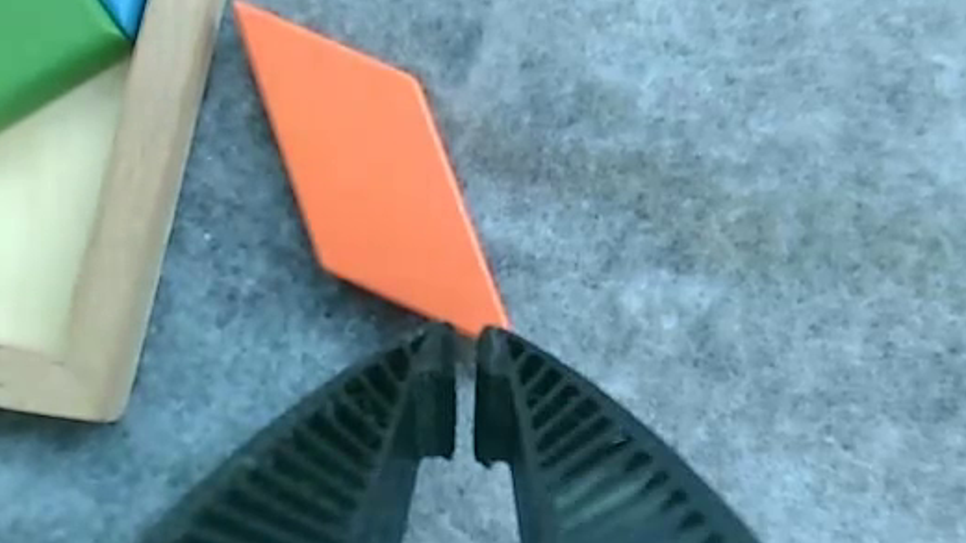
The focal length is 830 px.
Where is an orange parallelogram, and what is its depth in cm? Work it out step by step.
Location: (366, 171)
Opposite edges: (294, 193), (440, 139)
Size in the image = √((440 − 294)² + (193 − 139)²) = 156 px
Actual size ≈ 2.5 cm
Depth = focal length × actual size ÷ size in the image = 830 × 2.5 ÷ 156 = 13.3 cm
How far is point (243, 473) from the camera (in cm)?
9.1
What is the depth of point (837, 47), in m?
0.158
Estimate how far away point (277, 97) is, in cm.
13.6
